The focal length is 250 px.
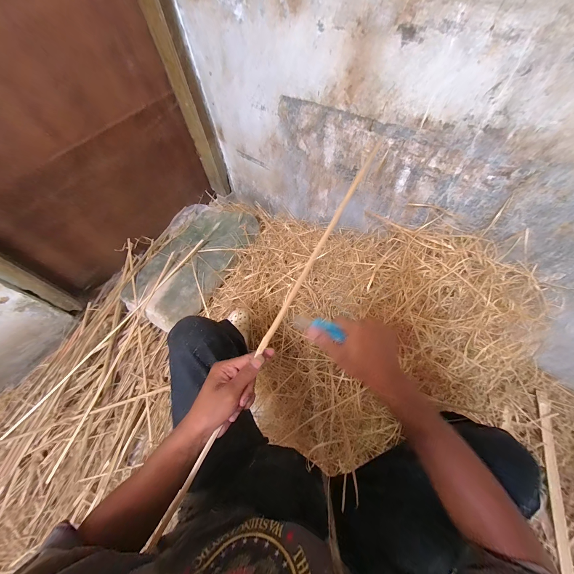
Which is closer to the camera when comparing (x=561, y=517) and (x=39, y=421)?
(x=561, y=517)

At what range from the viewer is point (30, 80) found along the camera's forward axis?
0.767 m

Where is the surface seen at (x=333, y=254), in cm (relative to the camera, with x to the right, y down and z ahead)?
(16.9, -11.9, 91.4)

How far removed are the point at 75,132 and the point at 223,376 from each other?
3.487 ft

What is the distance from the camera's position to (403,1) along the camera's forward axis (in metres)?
0.449

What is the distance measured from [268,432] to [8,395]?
0.973 meters

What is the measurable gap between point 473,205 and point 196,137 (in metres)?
1.080

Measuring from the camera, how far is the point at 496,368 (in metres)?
0.586

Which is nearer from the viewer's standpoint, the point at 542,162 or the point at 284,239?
the point at 542,162

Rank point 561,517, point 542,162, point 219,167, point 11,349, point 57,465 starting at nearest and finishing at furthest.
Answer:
point 542,162 → point 561,517 → point 57,465 → point 11,349 → point 219,167

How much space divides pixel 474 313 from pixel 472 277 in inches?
3.42

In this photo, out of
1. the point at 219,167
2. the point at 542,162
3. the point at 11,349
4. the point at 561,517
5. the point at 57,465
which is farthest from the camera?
the point at 219,167

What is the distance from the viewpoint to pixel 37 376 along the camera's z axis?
951mm

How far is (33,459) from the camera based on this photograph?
790 millimetres

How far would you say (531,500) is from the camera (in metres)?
0.331

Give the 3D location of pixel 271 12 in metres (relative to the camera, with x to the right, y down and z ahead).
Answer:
(-0.038, -0.661, 0.606)

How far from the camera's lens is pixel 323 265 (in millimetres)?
932

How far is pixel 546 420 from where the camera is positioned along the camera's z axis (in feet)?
2.368

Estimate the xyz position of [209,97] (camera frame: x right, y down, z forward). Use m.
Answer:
(-0.295, -0.721, 0.956)

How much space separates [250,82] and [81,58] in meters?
0.547

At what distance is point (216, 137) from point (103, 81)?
40.1 centimetres

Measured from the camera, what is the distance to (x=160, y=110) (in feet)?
3.219

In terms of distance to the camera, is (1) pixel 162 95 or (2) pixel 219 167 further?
(2) pixel 219 167
